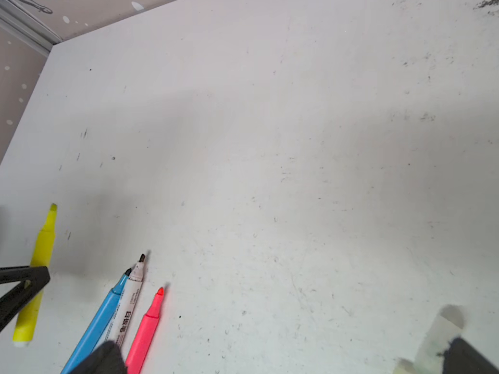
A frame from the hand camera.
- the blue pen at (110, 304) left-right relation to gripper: Left
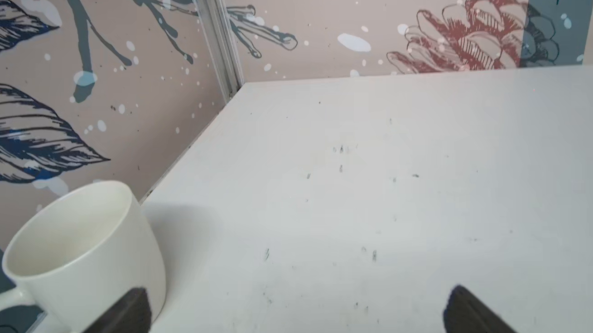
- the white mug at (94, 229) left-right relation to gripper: Left
